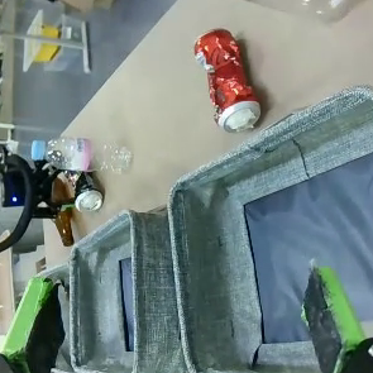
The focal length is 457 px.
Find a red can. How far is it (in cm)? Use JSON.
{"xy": [225, 79], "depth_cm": 52.1}
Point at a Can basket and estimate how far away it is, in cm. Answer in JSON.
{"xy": [310, 133], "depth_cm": 39.3}
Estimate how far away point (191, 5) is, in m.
0.657
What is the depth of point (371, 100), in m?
0.315
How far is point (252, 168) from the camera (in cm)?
47.6
